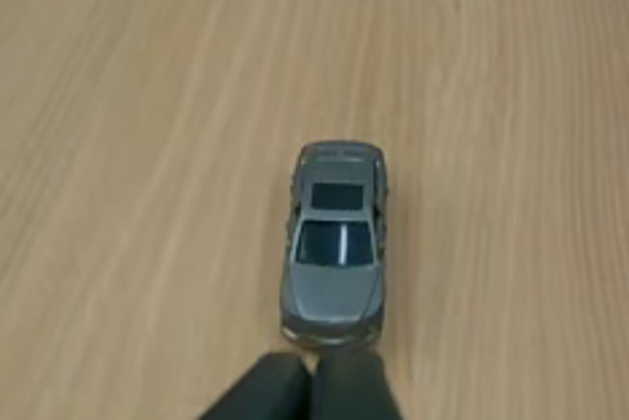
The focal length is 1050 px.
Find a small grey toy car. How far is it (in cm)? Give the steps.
Pixel: (337, 222)
Edge pixels: (287, 243), (381, 246)
Apparent span = sqrt((381 - 287)^2 + (246 - 243)^2) = 94 px
True span ≈ 2.4 cm
Distance from the camera = focal length * true span / apparent span = 1050 * 2.4 / 94 = 26.8 cm
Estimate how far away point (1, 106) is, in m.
0.31
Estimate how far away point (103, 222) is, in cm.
28.3
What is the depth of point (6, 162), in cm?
29.5
